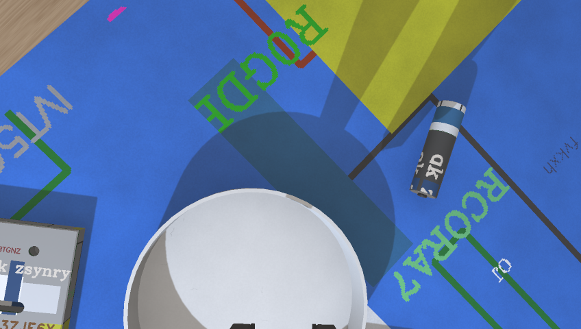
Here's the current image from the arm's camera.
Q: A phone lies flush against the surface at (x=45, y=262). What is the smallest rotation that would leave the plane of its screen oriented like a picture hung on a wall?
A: 90 degrees.
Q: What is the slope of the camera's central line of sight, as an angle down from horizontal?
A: 81 degrees.
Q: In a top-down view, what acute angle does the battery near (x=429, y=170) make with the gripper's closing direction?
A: 71 degrees.
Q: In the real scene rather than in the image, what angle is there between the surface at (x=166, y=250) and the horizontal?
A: 0 degrees.
